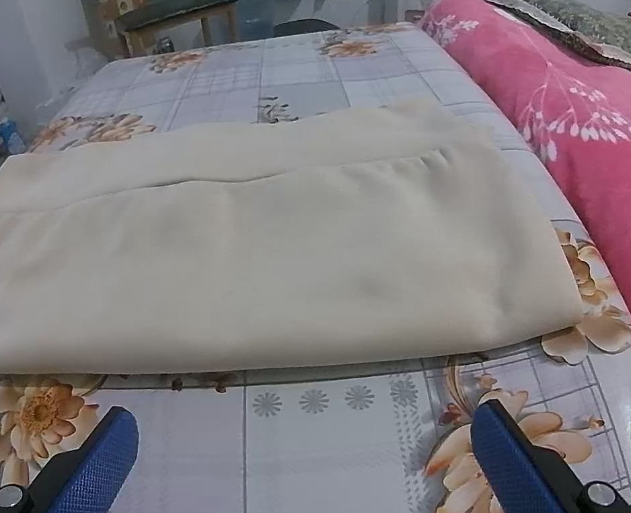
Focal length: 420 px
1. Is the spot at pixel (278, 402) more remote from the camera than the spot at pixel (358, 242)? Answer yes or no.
No.
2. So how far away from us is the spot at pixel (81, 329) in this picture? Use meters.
About 0.221 m.
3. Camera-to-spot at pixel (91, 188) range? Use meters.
About 0.303 m.
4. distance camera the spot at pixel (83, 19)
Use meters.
About 1.542 m.
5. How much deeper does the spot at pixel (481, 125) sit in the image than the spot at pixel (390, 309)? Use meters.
About 0.163 m.
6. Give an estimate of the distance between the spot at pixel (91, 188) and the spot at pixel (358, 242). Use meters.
About 0.220 m.
